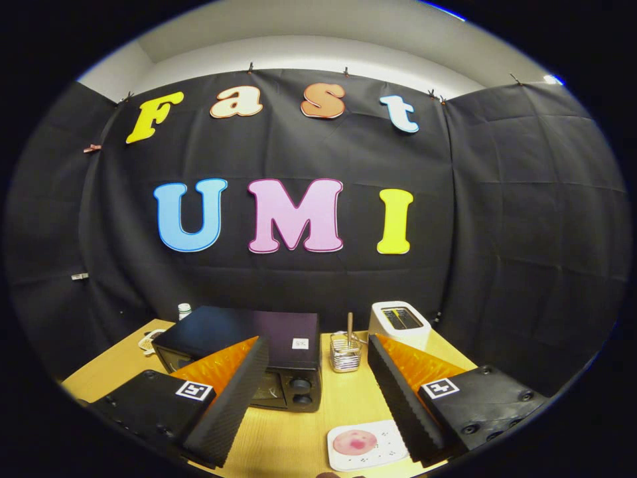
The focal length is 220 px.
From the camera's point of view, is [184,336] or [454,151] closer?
[184,336]

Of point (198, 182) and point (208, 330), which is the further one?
point (198, 182)

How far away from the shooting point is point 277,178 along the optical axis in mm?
825

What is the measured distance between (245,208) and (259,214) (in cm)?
6.1

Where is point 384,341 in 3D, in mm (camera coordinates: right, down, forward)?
(43, 76, 122)

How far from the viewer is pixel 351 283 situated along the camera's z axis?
879 millimetres

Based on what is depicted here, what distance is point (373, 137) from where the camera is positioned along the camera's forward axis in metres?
0.886

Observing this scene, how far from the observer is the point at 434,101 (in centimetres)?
93.7

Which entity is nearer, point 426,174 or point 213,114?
point 213,114

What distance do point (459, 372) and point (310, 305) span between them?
828 mm

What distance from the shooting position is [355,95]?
867 mm

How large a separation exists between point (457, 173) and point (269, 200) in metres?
0.952

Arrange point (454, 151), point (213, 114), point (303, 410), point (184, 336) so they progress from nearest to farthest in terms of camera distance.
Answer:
point (303, 410)
point (184, 336)
point (213, 114)
point (454, 151)

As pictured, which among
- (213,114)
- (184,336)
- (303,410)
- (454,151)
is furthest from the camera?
(454,151)

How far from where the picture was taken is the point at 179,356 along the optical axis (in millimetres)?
286

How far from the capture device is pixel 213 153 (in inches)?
30.57

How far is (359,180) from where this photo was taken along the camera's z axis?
87.5cm

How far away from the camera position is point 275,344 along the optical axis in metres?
0.349

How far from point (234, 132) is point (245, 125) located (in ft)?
0.195

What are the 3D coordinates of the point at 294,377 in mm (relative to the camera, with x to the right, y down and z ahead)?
(-39, 253, 280)

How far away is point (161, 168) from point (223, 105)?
0.442m

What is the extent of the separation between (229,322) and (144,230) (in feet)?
2.259

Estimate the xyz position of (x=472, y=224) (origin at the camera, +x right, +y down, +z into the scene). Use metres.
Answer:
(0.750, -0.089, 0.867)
